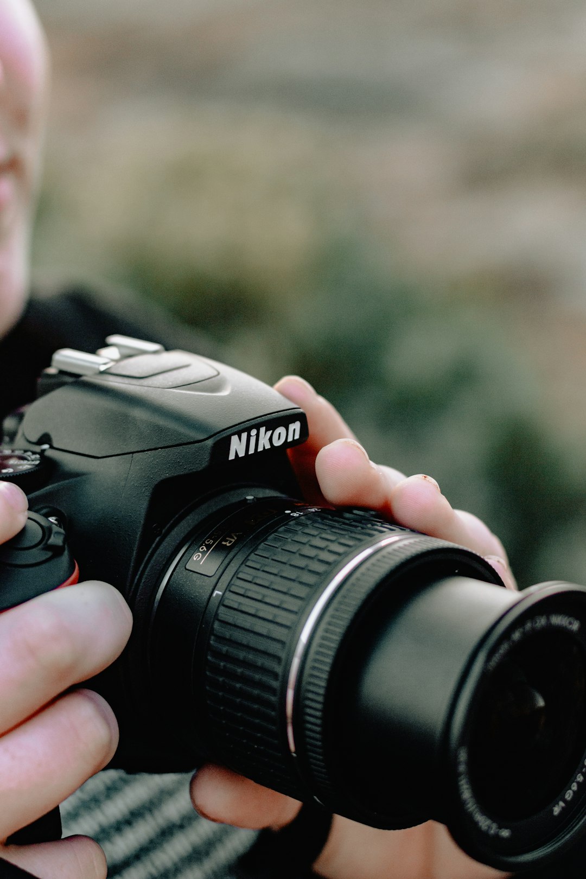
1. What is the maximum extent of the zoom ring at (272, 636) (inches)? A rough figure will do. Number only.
2
